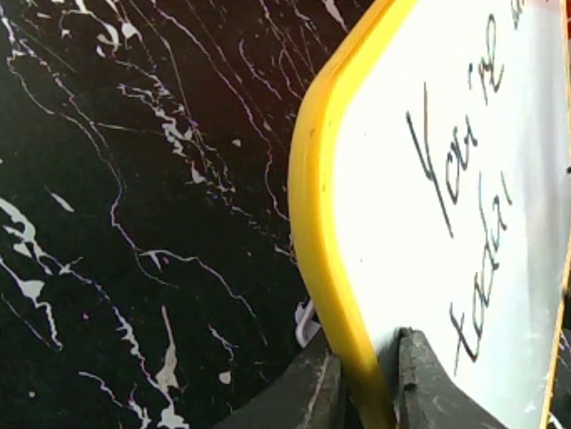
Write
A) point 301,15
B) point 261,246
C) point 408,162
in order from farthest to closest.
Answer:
1. point 301,15
2. point 261,246
3. point 408,162

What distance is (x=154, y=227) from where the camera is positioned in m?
0.289

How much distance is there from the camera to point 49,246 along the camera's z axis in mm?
258

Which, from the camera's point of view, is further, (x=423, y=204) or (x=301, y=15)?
(x=301, y=15)

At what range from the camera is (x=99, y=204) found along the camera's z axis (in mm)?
279

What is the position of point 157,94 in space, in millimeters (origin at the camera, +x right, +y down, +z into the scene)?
(-60, -57, 327)

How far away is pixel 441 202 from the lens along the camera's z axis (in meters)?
0.170

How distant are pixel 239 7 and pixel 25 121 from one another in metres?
0.164

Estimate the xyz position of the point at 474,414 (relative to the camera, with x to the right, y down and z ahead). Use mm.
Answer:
(27, 29, 90)

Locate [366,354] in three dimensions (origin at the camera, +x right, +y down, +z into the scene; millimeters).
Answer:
(16, 27, 124)

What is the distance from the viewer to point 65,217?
0.878 feet

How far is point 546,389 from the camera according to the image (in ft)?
1.098

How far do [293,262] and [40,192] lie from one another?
4.67 inches

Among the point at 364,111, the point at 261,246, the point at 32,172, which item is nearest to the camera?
the point at 364,111

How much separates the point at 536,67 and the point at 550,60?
0.046 m

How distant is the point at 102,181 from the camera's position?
285mm

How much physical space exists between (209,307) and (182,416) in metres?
0.049

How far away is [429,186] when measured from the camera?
0.161 m

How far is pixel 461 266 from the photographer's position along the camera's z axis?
0.613ft

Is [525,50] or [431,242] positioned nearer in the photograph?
[431,242]

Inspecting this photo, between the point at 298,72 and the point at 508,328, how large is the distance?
0.219m

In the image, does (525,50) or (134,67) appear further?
(134,67)
